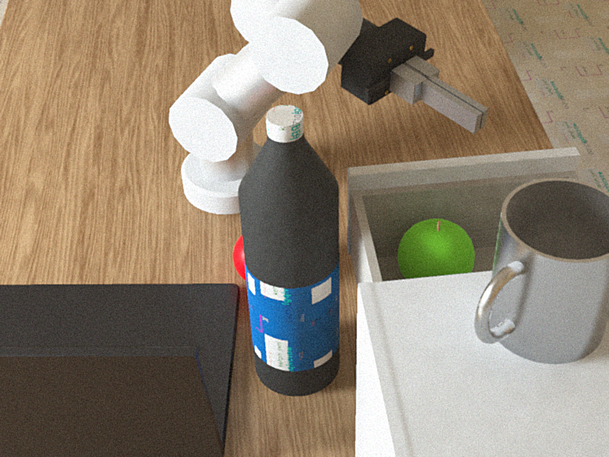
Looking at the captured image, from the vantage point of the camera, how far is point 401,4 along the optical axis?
151.2 centimetres

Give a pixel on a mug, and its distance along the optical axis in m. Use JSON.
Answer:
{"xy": [545, 287], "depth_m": 0.603}

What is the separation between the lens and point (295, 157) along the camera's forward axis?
0.761m

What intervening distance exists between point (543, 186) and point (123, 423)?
0.411m

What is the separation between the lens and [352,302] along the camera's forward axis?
1.023 m

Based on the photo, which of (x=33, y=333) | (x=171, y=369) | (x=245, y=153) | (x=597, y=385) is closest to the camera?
(x=597, y=385)

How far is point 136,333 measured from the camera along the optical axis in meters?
0.981

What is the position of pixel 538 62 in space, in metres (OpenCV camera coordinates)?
(0.628, -0.444, 2.489)

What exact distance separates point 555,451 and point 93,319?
561 mm

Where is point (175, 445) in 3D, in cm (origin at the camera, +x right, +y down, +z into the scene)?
(-11.7, 19.8, 84.4)

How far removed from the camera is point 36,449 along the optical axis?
85.7 cm

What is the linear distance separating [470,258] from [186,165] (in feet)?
1.491

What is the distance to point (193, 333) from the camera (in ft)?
3.212

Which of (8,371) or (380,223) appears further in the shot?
(380,223)

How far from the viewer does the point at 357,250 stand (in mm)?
842

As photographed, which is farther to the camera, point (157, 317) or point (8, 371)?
point (157, 317)

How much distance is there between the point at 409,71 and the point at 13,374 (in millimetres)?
515

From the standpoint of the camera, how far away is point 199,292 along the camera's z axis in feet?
3.360
